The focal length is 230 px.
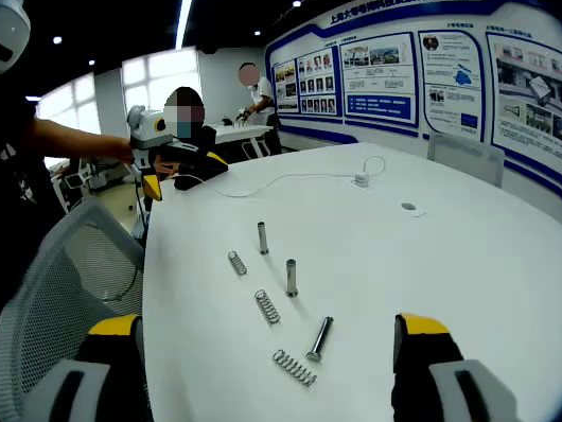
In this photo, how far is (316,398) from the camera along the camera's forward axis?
16.0 centimetres

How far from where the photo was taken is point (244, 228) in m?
0.462

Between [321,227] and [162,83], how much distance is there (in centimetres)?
475.0

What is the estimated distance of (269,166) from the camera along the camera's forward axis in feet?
2.820

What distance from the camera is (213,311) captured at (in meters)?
0.270

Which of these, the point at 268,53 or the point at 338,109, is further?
the point at 268,53

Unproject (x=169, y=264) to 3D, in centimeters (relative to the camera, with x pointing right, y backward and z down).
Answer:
(-20.2, -36.1, 9.7)

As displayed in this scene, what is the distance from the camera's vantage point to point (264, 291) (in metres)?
0.287

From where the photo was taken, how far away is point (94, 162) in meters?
3.307

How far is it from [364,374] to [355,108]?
9.840ft

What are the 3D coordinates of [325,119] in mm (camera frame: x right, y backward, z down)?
(702, -3267, -1440)

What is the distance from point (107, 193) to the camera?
334.8 cm

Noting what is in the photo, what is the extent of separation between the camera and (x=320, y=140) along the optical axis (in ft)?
11.680

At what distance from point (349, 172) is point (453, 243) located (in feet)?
1.518

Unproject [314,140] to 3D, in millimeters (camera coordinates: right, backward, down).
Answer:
(588, -3737, -1227)

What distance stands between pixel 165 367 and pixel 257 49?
18.001 ft

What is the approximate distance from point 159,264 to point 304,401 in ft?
1.091

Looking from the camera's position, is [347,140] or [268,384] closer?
[268,384]

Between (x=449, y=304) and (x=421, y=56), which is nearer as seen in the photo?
(x=449, y=304)

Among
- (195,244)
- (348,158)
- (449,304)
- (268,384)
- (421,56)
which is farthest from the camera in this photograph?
(421,56)

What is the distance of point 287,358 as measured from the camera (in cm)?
20.4

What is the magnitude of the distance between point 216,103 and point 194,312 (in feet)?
15.575

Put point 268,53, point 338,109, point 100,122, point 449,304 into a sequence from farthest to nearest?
point 268,53 → point 100,122 → point 338,109 → point 449,304
